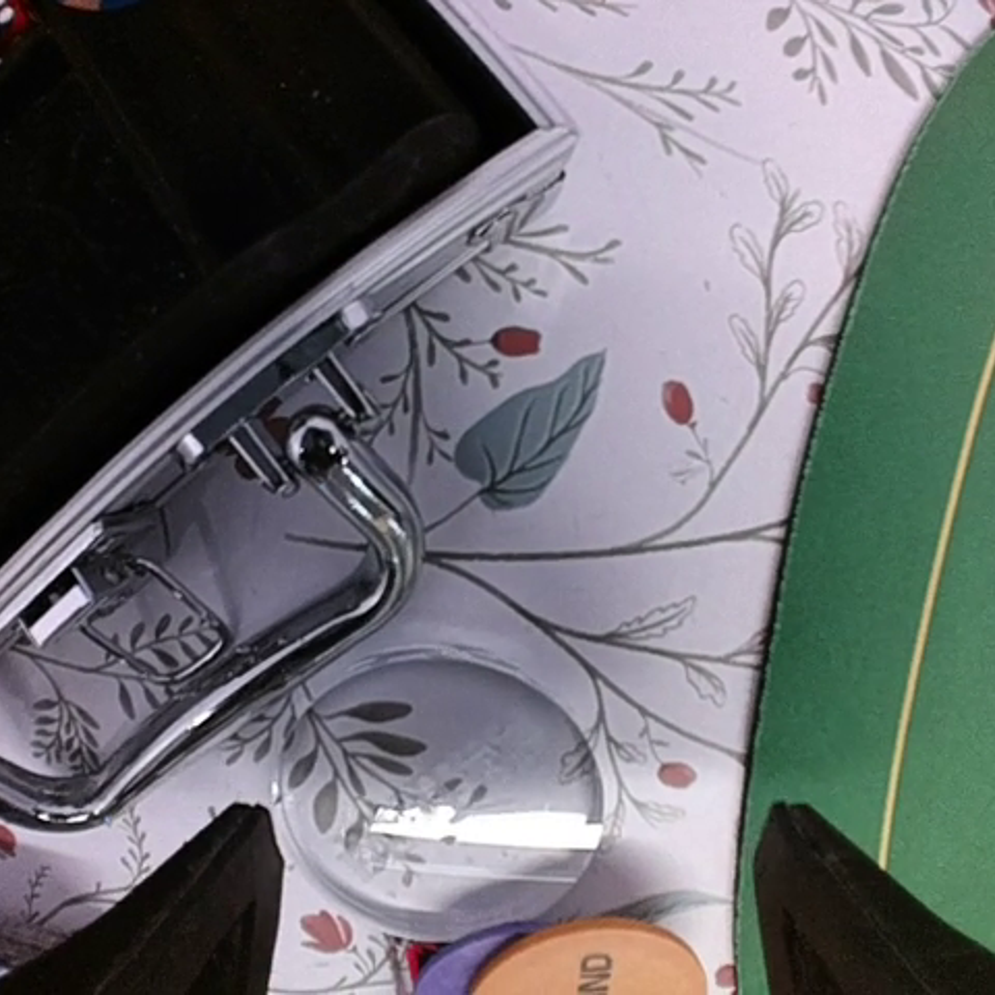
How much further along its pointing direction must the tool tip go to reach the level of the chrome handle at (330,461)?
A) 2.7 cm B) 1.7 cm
A
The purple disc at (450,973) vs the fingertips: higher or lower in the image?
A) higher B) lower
B
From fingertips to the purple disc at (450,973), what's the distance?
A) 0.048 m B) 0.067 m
A
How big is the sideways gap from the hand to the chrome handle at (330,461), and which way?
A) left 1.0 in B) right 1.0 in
A
